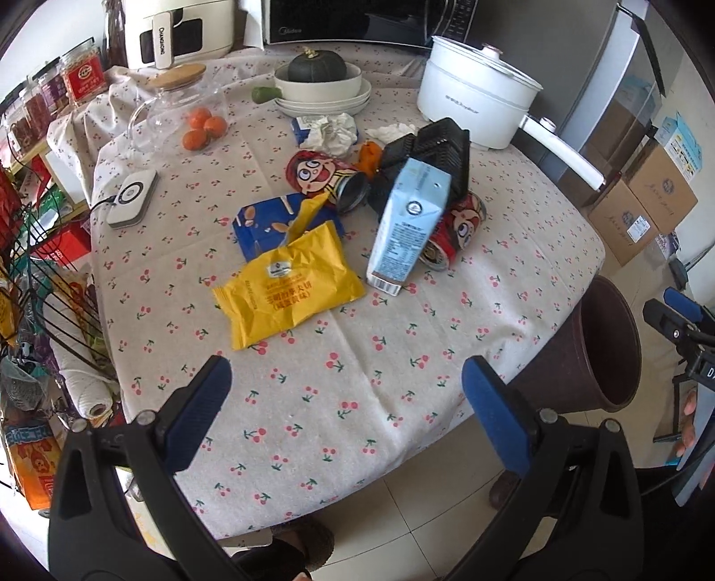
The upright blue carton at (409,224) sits 18.3 cm from the camera.
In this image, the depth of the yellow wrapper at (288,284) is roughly 23.4 cm.
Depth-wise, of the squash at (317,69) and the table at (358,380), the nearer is the table.
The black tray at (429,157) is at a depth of 24.2 cm.
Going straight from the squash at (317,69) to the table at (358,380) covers 44.2 cm.
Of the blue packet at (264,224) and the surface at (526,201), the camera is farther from the surface at (526,201).
